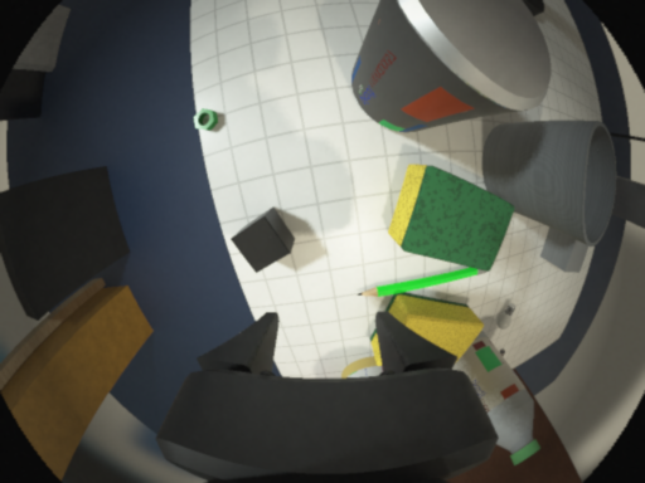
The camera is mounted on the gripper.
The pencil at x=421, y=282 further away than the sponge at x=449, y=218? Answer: yes
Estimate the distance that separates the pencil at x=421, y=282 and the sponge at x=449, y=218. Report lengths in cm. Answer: approximately 7.1 cm
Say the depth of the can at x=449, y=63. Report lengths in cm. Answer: approximately 4.1 cm
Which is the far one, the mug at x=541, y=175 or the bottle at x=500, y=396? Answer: the bottle
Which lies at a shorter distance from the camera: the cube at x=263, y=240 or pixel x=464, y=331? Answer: the cube at x=263, y=240
